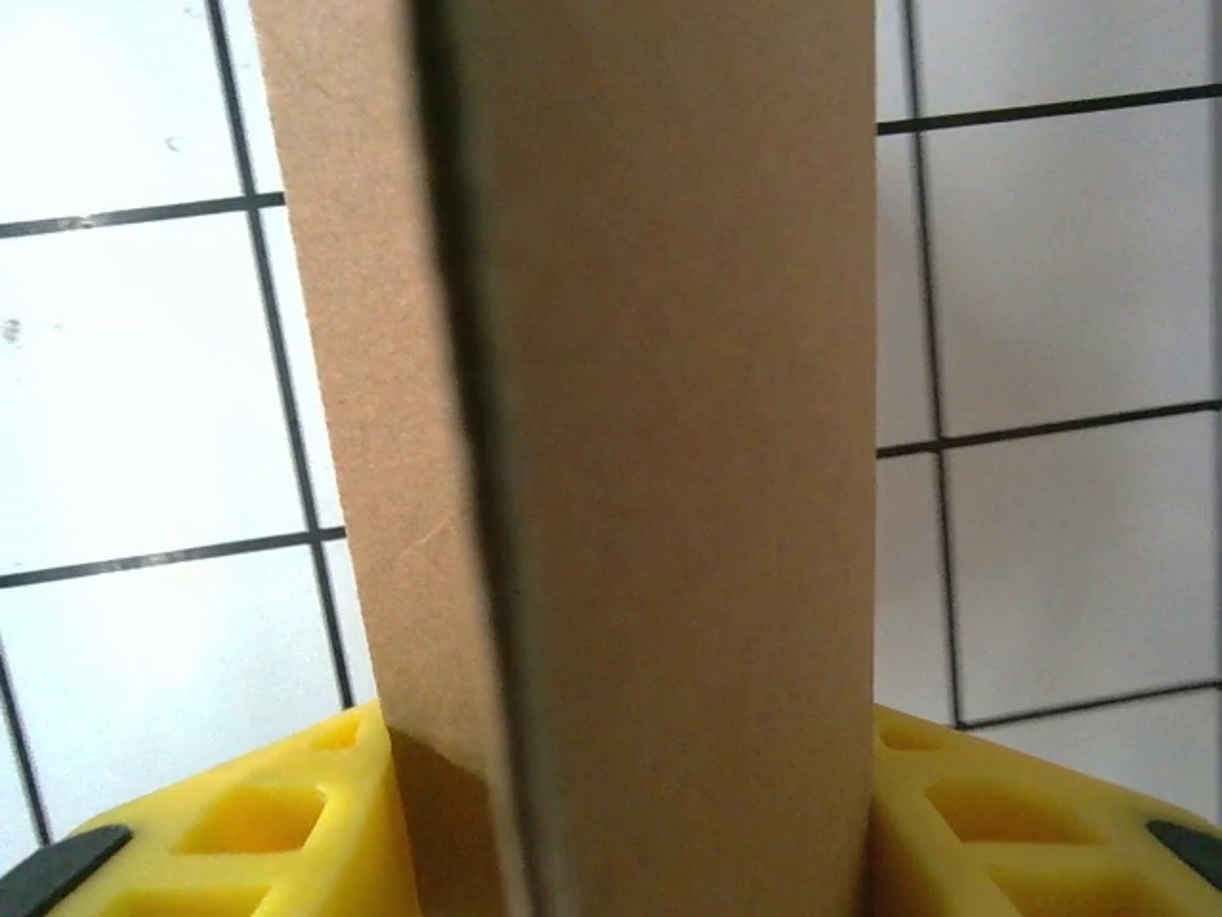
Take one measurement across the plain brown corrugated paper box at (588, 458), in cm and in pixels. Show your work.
Real size ≈ 5.1 cm
Endpoints: (337, 458), (871, 458)
Size in the image = 871 - 337 = 534 px
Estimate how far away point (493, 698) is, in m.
0.065
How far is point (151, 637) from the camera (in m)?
0.230
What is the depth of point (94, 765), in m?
0.234
